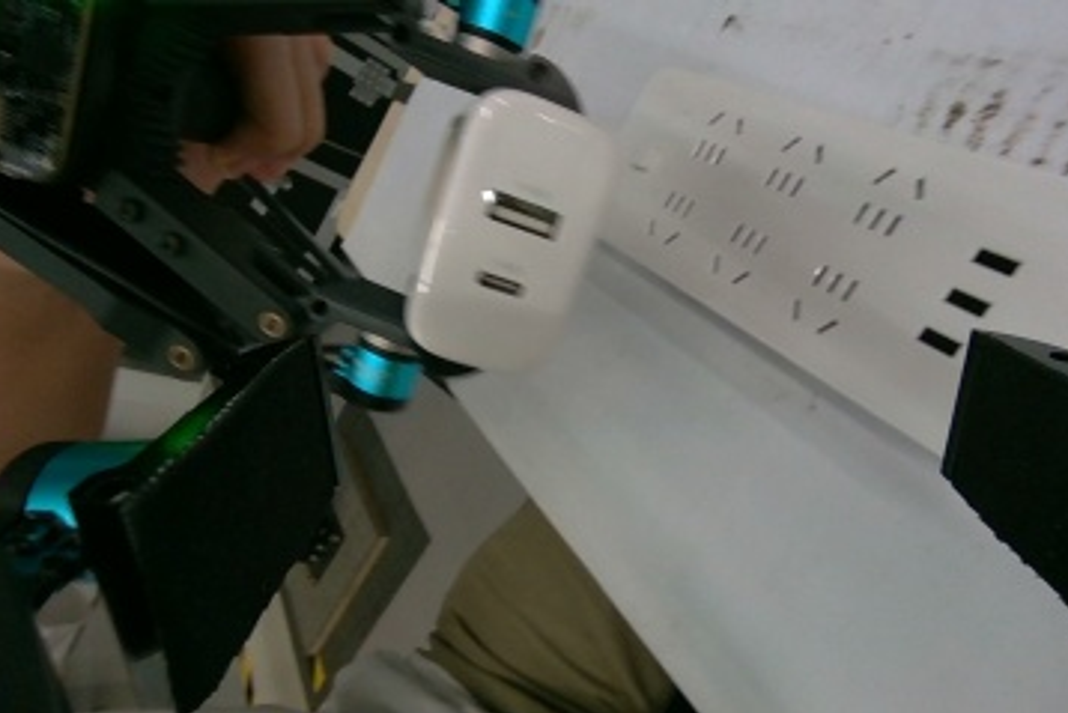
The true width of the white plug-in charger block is 1.1 in.
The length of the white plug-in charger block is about 2.0 in.
